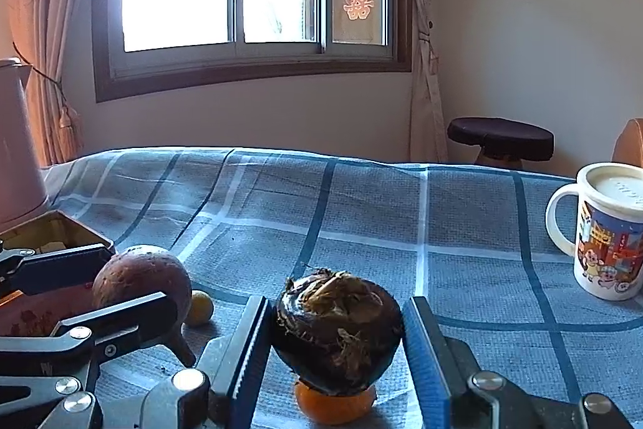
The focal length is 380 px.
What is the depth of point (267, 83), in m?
1.558
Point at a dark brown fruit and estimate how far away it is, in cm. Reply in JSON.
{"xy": [338, 339], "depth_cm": 10.5}
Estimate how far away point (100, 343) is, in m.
0.107
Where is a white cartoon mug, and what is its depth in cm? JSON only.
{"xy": [617, 239], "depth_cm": 23.9}
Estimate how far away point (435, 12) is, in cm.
231.3
